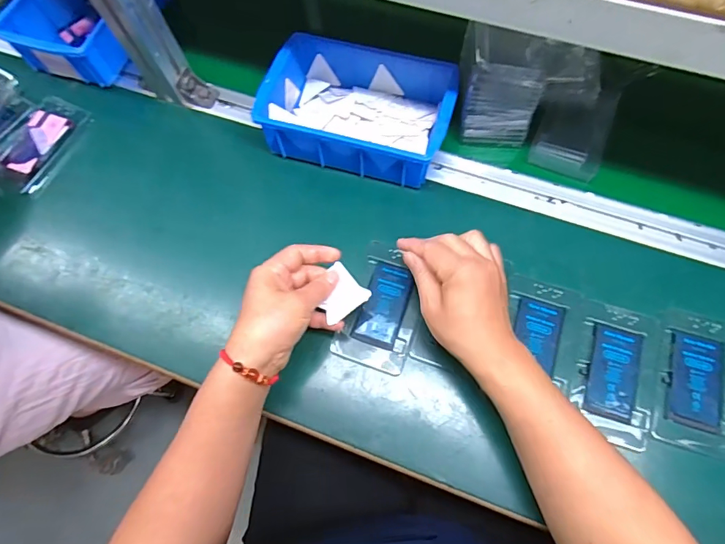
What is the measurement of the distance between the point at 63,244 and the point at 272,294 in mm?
301

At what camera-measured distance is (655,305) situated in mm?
428

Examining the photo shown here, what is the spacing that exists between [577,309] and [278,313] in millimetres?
295

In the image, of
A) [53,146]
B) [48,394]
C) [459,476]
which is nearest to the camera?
[459,476]

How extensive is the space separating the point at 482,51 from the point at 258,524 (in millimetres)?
625

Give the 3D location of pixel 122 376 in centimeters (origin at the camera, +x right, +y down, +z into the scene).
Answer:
(-37.4, 16.2, 67.1)

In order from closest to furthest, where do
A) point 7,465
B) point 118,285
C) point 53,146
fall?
point 118,285 → point 53,146 → point 7,465

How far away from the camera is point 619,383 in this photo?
40.6 cm

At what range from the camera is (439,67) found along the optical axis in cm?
49.1

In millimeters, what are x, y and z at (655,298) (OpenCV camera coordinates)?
(294, 27, 432)

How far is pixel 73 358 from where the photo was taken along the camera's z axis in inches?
24.35

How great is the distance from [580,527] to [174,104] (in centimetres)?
61.9

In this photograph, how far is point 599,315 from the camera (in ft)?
1.406

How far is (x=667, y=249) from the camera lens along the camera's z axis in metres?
0.465

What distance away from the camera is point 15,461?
1.072 meters

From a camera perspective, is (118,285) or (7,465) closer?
(118,285)

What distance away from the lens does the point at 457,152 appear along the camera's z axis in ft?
1.727

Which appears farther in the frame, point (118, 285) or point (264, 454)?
point (264, 454)

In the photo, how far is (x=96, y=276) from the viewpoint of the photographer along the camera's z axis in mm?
469

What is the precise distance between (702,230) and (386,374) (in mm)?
373

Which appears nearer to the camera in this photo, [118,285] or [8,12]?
[118,285]

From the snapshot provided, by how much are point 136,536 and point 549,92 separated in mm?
590

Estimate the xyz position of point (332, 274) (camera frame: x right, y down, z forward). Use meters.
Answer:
(-0.028, 0.002, 0.403)
